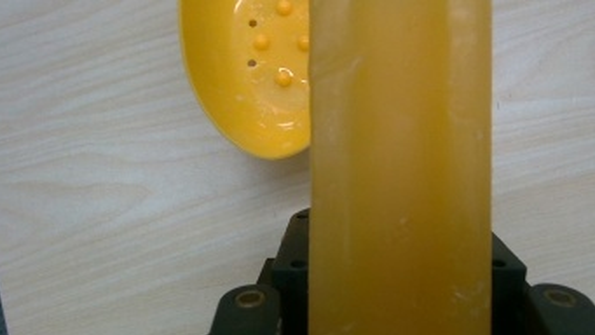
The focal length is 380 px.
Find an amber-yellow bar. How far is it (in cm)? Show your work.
Location: (400, 54)
Edges: (313, 209), (489, 209)
Apparent size = 489 - 313 = 176 px
True size ≈ 3.2 cm
Depth = focal length × true size / apparent size = 380 × 3.2 / 176 = 6.9 cm
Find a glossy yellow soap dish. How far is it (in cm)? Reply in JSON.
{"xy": [243, 35], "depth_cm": 18.2}
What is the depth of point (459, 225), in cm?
6.6
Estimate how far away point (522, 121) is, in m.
0.214
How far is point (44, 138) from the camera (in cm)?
20.1
